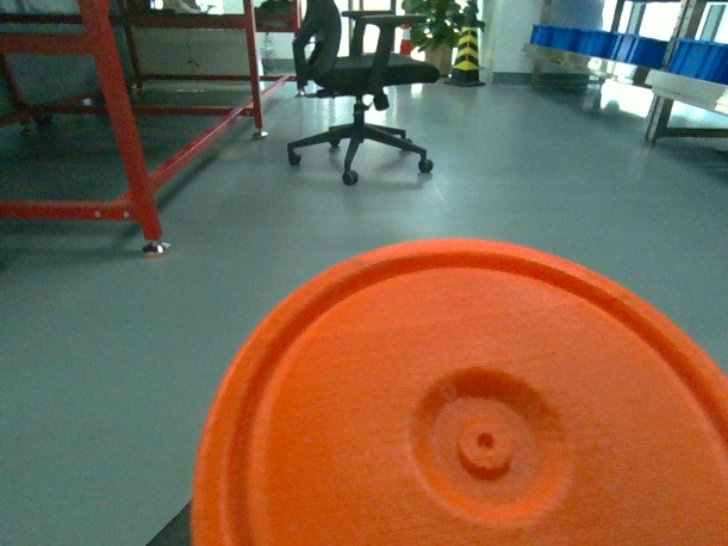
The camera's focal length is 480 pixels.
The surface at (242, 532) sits 3 inches from the camera.
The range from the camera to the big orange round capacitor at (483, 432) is 3 inches.
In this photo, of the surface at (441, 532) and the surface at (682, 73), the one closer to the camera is the surface at (441, 532).
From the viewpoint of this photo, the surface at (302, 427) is 4 inches away.
